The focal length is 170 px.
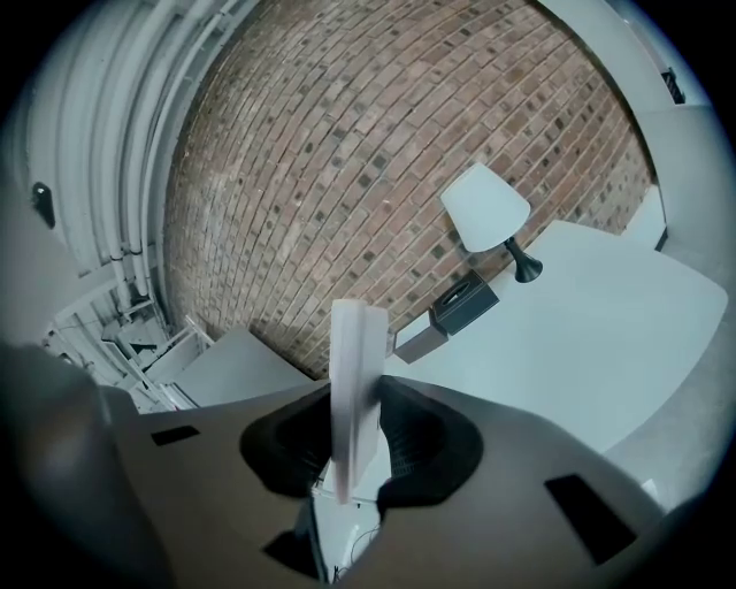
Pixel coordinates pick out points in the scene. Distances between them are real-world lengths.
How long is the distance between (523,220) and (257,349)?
4.058 feet

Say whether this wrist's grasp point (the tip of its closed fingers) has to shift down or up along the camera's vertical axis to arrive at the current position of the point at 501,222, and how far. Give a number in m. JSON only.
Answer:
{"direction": "up", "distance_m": 0.210}

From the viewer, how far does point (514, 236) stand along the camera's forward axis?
0.49m

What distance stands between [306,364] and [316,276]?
625mm

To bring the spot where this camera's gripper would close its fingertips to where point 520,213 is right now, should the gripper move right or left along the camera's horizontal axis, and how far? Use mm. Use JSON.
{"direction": "right", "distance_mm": 359}

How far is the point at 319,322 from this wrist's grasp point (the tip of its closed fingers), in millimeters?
771

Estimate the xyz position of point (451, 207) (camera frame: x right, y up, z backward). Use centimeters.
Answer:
(22.5, 22.3, -41.5)

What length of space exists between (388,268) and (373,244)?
10.6cm

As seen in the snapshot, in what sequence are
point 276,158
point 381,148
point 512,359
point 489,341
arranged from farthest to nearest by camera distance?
1. point 276,158
2. point 381,148
3. point 489,341
4. point 512,359

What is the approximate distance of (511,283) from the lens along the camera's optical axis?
0.47 metres

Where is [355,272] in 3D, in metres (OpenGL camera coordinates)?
(-0.045, 0.072, -0.676)

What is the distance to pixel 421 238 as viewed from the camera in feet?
1.87

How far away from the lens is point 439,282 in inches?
24.59

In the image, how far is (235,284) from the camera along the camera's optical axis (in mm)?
851

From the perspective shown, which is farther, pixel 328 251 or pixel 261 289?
pixel 261 289

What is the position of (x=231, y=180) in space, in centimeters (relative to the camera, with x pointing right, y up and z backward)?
(-61.3, 49.9, -58.5)

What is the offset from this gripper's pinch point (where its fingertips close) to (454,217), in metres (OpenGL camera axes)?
(0.246, 0.252, -0.321)

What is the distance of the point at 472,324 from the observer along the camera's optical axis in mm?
522

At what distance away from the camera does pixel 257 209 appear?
63.3cm

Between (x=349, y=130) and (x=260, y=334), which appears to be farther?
(x=260, y=334)

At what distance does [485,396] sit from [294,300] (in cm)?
81.8

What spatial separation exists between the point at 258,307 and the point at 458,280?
3.302 feet

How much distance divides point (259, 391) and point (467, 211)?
1112 mm

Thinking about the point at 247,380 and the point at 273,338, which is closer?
the point at 247,380

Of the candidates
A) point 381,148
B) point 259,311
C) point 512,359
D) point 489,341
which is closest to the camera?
point 512,359

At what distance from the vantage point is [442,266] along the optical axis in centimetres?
59.7

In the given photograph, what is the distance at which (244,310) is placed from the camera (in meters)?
0.93
